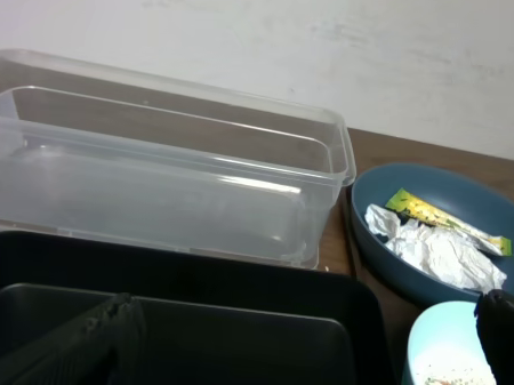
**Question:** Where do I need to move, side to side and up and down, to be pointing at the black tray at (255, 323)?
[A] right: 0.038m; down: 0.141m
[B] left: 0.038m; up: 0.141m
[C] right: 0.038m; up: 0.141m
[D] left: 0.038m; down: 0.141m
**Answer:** [D]

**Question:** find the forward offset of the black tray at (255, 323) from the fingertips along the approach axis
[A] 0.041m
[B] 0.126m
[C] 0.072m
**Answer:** [B]

